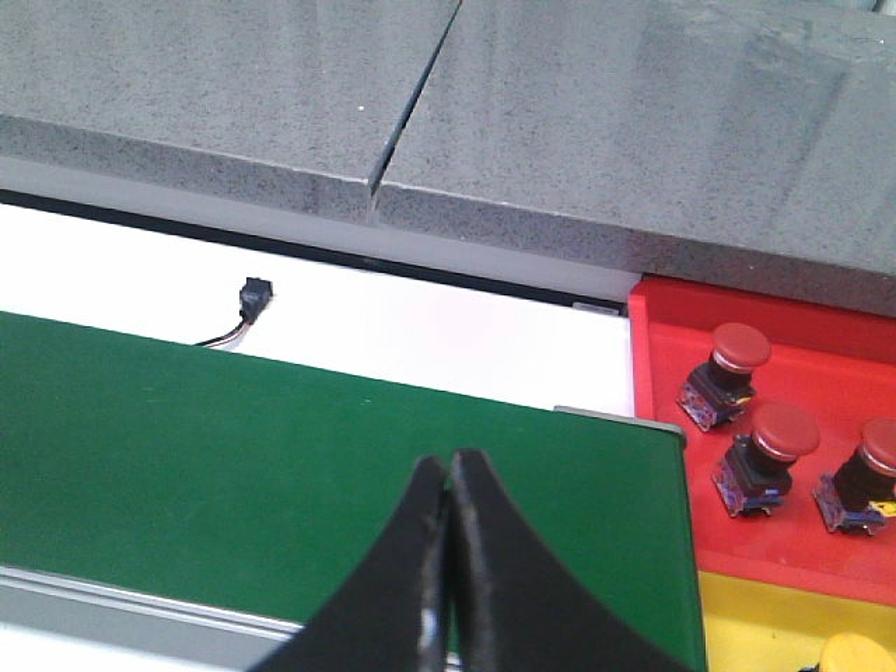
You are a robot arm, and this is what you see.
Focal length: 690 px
In the wrist cam, what up/down offset separates the end effector's pointing axis from the yellow button? Use mm. Digits only. Use signs: + is down. -> +181
Does the yellow button appear on the right-hand side relative to the gripper? Return a boolean. -> true
would 200 mm of forward travel leave the gripper short of the yellow button
Return a boolean. -> false
